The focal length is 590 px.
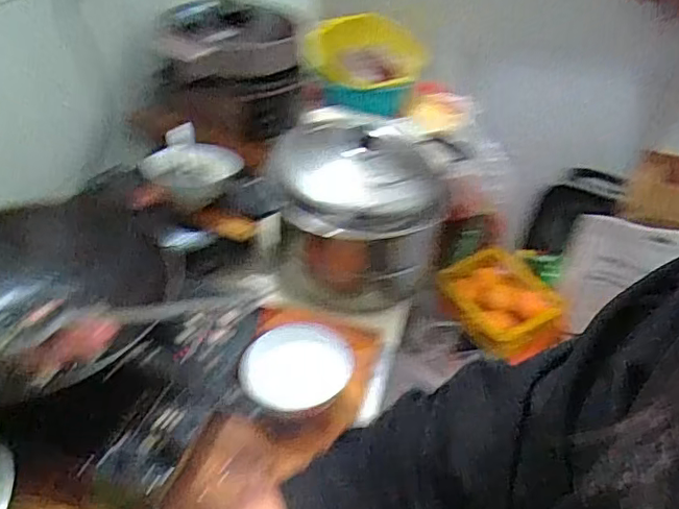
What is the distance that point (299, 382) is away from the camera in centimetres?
74.9

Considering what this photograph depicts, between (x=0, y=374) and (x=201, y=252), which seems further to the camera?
(x=201, y=252)

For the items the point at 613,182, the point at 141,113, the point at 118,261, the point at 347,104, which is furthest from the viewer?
the point at 613,182

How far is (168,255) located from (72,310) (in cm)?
23.6

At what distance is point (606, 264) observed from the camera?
1444mm

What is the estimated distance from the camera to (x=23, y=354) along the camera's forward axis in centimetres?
67.7

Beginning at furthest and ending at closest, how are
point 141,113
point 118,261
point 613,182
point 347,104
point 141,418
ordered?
point 613,182 → point 347,104 → point 141,113 → point 118,261 → point 141,418

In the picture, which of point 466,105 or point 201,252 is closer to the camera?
point 201,252

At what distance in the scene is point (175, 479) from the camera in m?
0.636

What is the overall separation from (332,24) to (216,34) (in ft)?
1.713

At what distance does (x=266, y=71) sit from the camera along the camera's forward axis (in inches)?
43.22

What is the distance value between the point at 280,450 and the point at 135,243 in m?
0.404

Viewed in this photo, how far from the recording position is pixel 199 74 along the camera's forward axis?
1048mm

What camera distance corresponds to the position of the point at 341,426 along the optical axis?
28.75 inches

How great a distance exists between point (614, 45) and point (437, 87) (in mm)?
424

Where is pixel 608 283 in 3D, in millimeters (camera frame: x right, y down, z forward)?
(665, 71, 1459)

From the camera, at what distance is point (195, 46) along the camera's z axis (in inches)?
40.52

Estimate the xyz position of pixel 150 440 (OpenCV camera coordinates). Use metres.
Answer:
(-0.203, 0.200, 0.635)

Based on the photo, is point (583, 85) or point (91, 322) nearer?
point (91, 322)

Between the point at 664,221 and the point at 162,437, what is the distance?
1305mm

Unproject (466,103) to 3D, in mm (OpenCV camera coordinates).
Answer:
(324, -384, 1506)

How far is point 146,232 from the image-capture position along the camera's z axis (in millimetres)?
908

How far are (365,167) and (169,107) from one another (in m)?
0.446
